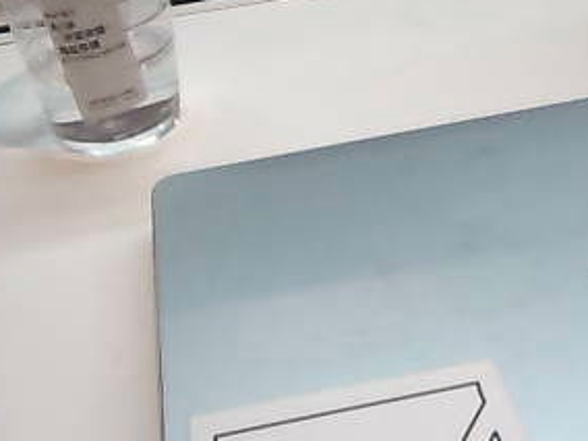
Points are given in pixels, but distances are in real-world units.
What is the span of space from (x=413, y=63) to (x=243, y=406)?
0.839ft

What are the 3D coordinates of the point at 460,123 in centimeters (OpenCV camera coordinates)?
(7.0, -4.1, 39.3)

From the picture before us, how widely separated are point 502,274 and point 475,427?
0.064 meters

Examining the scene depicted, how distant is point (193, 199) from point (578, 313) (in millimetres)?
154

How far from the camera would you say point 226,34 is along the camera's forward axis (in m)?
0.544

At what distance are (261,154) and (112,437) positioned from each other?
165mm

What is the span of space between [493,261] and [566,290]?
0.026 meters

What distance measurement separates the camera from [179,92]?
467 millimetres

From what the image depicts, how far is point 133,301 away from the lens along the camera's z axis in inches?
14.17

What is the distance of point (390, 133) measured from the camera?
43.4 cm

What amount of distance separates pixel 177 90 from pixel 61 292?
134 millimetres

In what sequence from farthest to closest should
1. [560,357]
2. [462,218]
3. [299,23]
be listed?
[299,23] → [462,218] → [560,357]

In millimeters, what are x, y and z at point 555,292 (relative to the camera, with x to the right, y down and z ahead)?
(84, 23, 306)

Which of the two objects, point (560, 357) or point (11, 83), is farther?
point (11, 83)

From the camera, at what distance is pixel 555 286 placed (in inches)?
12.13

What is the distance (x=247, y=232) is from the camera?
35.2 cm

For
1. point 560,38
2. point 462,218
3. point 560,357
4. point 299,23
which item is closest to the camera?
point 560,357

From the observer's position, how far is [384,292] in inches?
12.43

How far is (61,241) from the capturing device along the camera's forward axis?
0.397m

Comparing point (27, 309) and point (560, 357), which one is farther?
point (27, 309)

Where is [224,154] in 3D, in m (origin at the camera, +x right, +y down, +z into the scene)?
(-0.032, -0.031, 0.437)

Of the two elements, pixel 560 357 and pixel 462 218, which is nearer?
pixel 560 357

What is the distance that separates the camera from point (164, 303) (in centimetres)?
32.7
